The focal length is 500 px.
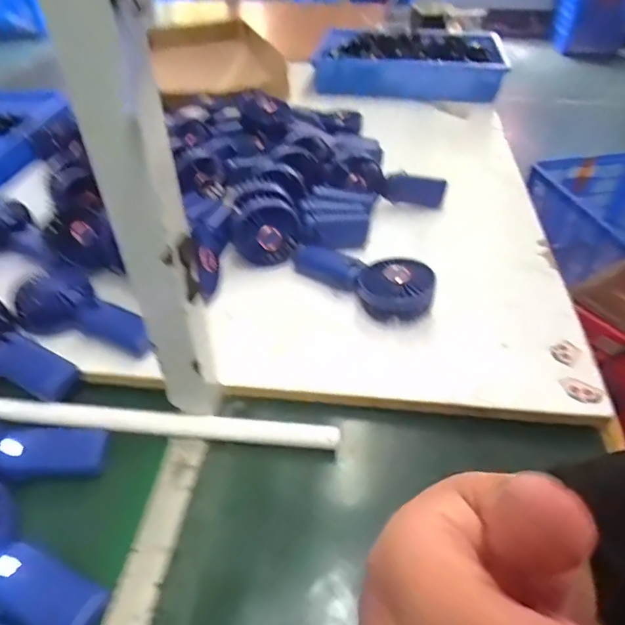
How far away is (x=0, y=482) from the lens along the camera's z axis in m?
0.433

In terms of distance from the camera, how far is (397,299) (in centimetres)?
54.1

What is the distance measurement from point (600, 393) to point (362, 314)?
256 mm

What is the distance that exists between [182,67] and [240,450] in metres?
1.233

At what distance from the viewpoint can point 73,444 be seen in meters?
0.472

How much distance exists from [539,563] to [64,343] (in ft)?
1.792

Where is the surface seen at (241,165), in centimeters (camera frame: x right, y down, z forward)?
(-10.8, -22.3, 75.0)

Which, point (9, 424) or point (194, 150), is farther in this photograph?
point (194, 150)

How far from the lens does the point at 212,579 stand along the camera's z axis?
38.8 centimetres

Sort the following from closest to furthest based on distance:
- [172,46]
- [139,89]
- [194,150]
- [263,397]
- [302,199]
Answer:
[139,89] → [263,397] → [302,199] → [194,150] → [172,46]

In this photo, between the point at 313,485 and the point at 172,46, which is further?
the point at 172,46

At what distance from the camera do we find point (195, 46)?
1.353m

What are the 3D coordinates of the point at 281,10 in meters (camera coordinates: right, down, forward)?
(-0.108, -1.067, 1.758)

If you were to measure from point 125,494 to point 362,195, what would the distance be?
18.61 inches

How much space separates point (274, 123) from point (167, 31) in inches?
30.78

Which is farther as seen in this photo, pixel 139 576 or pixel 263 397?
pixel 263 397

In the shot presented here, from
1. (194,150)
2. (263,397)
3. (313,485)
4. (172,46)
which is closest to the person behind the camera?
(313,485)

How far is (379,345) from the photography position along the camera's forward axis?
21.88 inches

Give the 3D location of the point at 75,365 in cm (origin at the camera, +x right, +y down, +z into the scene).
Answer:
(-24.8, 5.5, 52.0)

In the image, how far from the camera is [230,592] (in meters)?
0.380

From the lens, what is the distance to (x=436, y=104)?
103.7 cm

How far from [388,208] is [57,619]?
618 millimetres

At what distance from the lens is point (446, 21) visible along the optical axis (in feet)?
4.558
